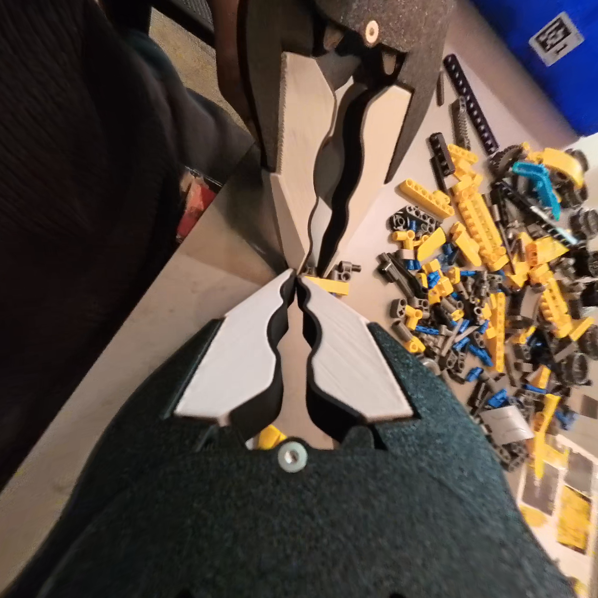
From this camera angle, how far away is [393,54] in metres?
0.11

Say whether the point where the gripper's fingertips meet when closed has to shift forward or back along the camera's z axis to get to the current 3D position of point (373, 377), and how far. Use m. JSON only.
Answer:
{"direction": "back", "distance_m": 0.078}

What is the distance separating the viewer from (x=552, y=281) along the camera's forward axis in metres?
0.25

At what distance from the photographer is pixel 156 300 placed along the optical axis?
13.7 cm

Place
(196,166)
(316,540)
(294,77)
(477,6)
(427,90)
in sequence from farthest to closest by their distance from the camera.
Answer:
(477,6)
(196,166)
(427,90)
(294,77)
(316,540)

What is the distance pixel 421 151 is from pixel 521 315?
17.7cm

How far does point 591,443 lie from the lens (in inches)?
10.56

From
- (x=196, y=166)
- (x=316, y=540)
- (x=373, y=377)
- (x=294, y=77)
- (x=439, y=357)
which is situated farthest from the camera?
(x=196, y=166)

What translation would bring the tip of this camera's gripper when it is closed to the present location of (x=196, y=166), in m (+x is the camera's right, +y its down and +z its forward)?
(-0.096, -0.110, 0.082)

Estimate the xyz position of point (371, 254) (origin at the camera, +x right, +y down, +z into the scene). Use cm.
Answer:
(5.5, -3.4, 19.3)

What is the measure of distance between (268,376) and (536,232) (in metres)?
0.34

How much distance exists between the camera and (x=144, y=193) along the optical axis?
17.3cm

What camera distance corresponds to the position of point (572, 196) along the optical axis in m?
0.29

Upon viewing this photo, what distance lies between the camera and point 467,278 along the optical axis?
0.22 m

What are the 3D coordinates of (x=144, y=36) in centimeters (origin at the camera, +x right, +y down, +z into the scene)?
(-15.9, -27.2, 26.0)

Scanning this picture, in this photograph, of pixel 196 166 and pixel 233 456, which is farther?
pixel 196 166

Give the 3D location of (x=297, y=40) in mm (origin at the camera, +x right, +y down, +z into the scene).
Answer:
(-1, -94, 91)

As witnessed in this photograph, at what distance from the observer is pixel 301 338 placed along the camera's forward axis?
0.17 m

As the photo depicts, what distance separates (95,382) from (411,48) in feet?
0.68

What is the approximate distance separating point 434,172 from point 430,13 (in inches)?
5.66

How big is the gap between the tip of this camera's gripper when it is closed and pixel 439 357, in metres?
0.14

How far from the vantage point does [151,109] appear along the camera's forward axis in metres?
0.18

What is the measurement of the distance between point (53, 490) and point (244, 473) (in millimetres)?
131

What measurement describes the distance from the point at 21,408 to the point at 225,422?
0.18 metres

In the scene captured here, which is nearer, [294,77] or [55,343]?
[294,77]

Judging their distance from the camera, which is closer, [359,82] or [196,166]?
[359,82]

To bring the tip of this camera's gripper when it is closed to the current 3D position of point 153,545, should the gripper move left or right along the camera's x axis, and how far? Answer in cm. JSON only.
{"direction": "left", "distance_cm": 2.4}
